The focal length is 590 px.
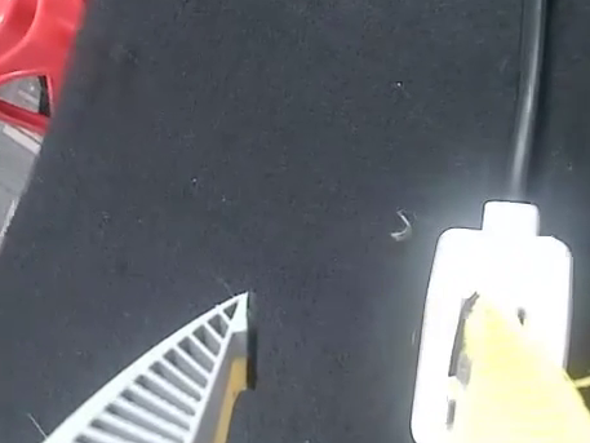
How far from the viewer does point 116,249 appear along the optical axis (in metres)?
0.20

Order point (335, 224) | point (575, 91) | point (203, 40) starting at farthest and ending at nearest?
point (203, 40)
point (335, 224)
point (575, 91)

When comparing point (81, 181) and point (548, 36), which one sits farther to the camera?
point (81, 181)

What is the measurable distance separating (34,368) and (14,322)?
2.0 cm

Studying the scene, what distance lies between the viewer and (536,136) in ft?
0.44

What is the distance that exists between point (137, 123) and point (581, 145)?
0.14 m

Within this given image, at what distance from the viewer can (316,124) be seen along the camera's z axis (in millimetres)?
164

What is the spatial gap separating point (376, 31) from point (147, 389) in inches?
4.30

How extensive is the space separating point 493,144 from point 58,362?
16.2 centimetres

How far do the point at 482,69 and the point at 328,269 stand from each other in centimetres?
6.4

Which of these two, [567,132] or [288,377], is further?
[288,377]

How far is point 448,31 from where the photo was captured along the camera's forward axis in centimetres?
14.8

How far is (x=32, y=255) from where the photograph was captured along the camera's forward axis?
219 millimetres

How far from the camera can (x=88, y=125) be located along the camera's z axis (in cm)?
20.9

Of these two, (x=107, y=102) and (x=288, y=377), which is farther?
(x=107, y=102)

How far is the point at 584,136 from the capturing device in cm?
13.0

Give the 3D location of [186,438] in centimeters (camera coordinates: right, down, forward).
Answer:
(-1.6, 3.2, 8.8)

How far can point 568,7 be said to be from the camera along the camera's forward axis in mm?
133

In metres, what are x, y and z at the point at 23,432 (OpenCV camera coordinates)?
(-0.098, 0.076, 0.214)

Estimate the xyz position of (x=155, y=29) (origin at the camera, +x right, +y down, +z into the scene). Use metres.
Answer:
(-0.046, -0.063, 0.196)

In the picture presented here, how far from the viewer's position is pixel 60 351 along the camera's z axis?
8.22 inches

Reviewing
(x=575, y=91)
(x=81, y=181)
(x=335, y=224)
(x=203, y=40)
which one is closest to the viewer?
(x=575, y=91)

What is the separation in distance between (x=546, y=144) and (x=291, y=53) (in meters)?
0.08
